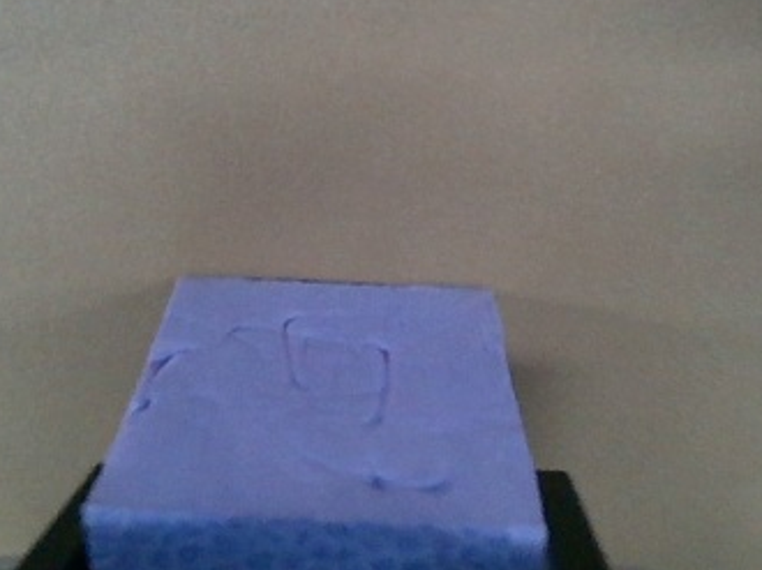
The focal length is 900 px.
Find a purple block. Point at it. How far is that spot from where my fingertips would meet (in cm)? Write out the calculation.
Where the fingertips would meet: at (332, 532), depth ≈ 16.4 cm
Purple block: at (317, 529), depth ≈ 11.3 cm
Ahead = object depth - fingertip depth = 11.3 - 16.4 = -5.1 cm
Right of the fingertips ≈ 0.1 cm
Down from the fingertips ≈ -2.0 cm
Straight-line distance = √(ahead² + right² + down²) = √((-5.1)² + 0.1² + (-2.0)²) = 5.5 cm
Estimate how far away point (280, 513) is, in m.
0.113
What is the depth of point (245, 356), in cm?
14.3
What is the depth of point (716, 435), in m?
0.180
